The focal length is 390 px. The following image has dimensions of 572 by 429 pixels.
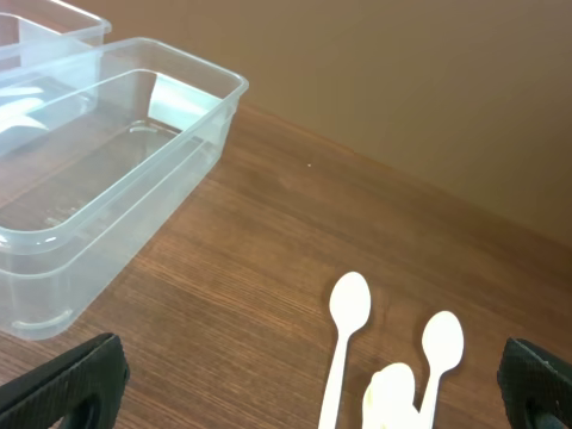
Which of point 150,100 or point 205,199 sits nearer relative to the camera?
point 205,199

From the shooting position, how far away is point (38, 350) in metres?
0.24

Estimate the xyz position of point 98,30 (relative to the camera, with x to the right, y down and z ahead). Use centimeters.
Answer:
(-19.1, -18.8, 40.5)

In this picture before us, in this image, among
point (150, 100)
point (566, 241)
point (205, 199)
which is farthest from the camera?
point (566, 241)

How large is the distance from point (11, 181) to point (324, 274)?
28.4 cm

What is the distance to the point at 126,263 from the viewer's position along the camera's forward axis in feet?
1.01

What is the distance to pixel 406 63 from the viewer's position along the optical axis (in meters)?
0.53

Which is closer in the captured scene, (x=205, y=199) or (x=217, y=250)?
(x=217, y=250)

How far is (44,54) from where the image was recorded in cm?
34.7

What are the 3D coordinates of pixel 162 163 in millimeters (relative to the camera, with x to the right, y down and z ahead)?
(-88, -36, 283)

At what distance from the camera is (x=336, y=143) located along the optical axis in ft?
2.04

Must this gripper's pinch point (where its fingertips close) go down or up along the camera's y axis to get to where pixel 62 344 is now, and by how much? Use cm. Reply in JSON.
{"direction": "down", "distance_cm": 4.6}

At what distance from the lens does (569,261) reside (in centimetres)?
56.1

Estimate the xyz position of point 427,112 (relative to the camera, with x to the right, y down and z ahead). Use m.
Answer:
(0.210, -0.151, 0.559)

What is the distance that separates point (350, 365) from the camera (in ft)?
0.98

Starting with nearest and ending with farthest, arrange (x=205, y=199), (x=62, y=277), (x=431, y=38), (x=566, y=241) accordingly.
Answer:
(x=62, y=277), (x=205, y=199), (x=431, y=38), (x=566, y=241)

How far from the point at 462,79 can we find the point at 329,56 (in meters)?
0.19

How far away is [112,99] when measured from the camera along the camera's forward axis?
0.44 m

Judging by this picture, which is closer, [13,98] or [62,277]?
[62,277]

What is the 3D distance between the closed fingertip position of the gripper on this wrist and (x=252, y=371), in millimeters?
193

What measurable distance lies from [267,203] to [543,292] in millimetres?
369

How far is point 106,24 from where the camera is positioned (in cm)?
41.5

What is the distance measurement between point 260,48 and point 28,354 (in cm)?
49.0

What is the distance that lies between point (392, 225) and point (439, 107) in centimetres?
20.7

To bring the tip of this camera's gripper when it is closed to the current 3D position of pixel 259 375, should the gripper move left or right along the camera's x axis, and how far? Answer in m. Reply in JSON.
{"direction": "left", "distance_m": 0.024}

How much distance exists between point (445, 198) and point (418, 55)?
0.715 feet

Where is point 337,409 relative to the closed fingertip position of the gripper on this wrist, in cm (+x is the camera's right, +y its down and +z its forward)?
(3.0, 10.1, 17.1)
